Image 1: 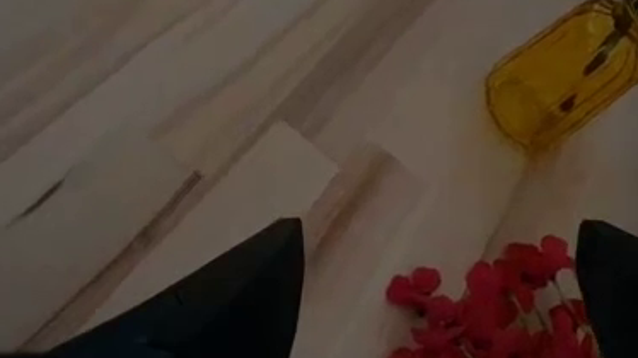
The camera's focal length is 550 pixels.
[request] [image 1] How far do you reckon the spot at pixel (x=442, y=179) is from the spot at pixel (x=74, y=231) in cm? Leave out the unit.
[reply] 18.7
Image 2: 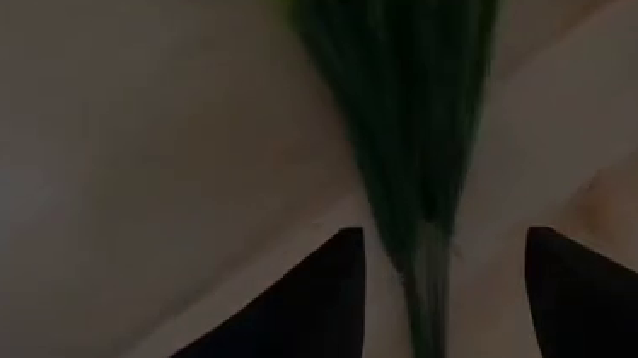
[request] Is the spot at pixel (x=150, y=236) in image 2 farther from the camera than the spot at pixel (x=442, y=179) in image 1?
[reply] no
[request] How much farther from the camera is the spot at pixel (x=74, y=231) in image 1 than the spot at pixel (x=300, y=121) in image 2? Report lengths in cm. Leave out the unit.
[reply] 9.3
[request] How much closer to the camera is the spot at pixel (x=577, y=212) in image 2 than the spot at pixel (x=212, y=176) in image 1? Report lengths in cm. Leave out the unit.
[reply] 10.3
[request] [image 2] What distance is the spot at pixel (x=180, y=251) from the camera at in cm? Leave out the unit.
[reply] 15.8
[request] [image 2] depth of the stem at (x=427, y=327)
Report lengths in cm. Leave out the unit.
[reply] 17.0
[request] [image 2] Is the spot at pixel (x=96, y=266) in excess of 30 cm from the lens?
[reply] no
